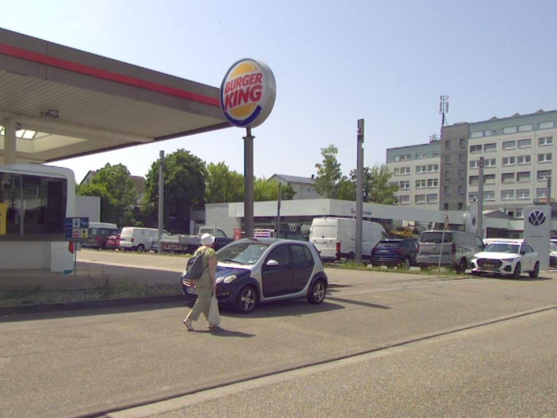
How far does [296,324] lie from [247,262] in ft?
6.04

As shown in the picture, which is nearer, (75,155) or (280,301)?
(280,301)

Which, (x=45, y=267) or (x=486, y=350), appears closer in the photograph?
(x=486, y=350)

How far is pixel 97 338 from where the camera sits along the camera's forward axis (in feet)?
25.2

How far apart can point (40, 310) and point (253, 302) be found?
4.23 meters

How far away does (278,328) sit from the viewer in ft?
31.9

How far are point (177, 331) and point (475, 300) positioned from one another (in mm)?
9723

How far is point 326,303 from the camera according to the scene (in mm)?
12835

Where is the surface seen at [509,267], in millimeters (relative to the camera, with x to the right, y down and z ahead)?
(9836, 2498, 25422)

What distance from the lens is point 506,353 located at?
27.7 feet

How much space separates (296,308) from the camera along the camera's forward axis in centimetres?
1189

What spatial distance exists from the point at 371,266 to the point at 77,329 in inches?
817

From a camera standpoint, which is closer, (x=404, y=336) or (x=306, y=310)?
(x=404, y=336)

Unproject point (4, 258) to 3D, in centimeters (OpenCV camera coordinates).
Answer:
(-648, 110, 1210)

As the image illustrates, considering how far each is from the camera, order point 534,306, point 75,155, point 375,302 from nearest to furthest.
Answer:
1. point 375,302
2. point 534,306
3. point 75,155

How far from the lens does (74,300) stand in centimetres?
1031

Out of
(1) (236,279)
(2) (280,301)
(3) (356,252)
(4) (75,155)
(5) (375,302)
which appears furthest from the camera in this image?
(3) (356,252)

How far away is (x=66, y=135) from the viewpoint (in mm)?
20141

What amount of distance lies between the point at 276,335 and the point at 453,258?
62.9 feet

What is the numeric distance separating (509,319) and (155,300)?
7764 mm

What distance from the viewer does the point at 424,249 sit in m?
27.3

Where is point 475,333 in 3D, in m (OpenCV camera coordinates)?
(3.50, 2.18, 10.44)

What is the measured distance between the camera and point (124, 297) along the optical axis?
11.1m
